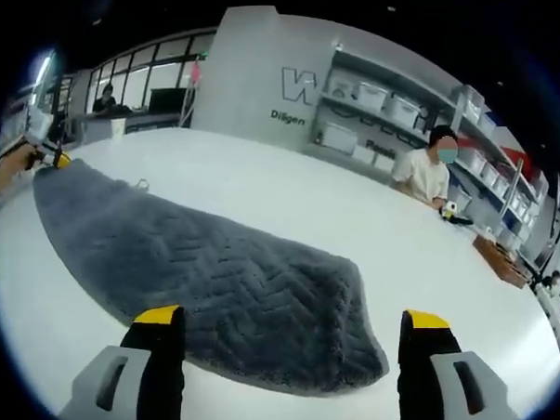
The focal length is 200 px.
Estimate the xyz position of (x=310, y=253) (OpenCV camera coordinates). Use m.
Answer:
(0.034, 0.048, 0.212)

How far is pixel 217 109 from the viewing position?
240.2 centimetres

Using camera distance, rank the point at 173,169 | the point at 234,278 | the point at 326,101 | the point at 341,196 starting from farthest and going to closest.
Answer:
1. the point at 326,101
2. the point at 341,196
3. the point at 173,169
4. the point at 234,278

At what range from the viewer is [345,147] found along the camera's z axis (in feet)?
6.695

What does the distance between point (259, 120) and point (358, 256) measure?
258.3 cm

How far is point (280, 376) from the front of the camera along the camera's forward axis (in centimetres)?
9.4

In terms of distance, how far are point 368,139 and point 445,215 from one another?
74.03 inches

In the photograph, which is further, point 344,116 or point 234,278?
point 344,116

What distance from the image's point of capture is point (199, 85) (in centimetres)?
220.1

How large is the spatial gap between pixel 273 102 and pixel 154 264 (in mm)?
2648

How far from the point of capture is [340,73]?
197.5 cm

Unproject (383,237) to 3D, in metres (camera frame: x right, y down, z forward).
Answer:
(0.203, 0.052, 0.347)

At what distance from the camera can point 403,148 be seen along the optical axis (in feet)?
7.153

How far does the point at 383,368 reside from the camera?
96mm

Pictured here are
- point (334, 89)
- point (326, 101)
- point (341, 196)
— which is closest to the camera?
point (341, 196)

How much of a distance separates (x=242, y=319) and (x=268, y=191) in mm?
294

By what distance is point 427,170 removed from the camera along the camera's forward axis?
1.142 meters

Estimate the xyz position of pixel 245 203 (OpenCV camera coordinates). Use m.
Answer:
(-0.058, -0.010, 0.328)

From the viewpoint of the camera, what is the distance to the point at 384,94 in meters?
1.470

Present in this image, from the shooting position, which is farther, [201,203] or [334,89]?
[334,89]

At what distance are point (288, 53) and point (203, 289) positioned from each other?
2860 millimetres

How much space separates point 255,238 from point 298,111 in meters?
2.502

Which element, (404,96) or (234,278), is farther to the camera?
(404,96)
